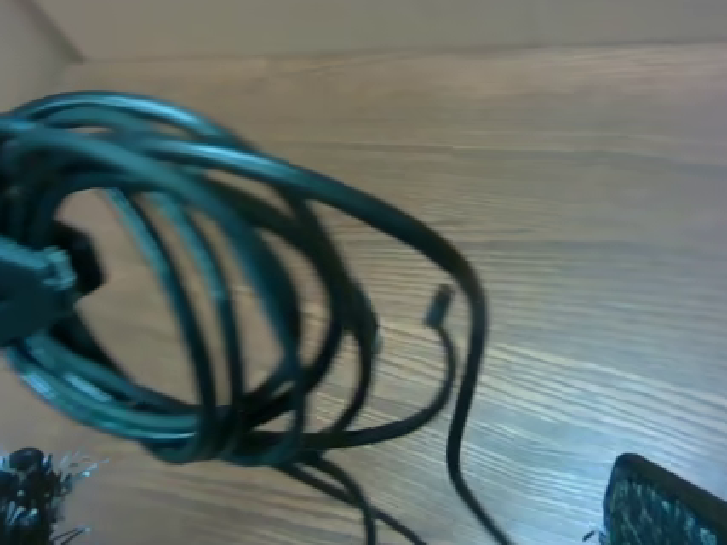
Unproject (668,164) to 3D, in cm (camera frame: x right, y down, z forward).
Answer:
(27.9, -9.9, 51.8)

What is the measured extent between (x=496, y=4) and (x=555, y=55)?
0.292 ft

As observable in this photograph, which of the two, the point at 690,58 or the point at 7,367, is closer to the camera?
the point at 690,58

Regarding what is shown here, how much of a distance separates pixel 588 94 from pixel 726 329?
28.6cm

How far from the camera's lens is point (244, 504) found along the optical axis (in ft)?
1.547

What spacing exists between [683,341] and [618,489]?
1.296 feet

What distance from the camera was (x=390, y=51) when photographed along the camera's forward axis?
73.6 cm

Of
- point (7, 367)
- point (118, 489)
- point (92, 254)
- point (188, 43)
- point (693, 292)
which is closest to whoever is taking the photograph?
point (92, 254)

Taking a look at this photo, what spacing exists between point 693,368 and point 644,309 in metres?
0.058

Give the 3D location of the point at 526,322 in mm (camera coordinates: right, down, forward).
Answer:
(139, 43, 479)

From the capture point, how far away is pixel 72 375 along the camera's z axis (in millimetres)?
148

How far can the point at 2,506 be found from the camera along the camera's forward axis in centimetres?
7.4

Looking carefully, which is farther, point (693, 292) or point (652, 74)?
point (652, 74)

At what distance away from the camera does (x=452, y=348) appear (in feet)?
1.548

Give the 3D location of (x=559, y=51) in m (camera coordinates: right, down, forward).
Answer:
(0.222, -0.251, 0.638)

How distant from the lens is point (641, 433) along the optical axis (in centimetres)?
40.7

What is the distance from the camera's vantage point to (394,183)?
613 mm

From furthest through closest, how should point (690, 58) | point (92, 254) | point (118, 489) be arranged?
point (690, 58) > point (118, 489) > point (92, 254)

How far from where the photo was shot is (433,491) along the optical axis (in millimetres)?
431

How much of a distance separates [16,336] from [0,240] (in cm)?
2.5

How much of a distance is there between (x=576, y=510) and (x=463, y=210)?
290mm

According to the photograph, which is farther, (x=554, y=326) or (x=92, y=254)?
(x=554, y=326)

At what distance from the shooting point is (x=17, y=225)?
0.432ft
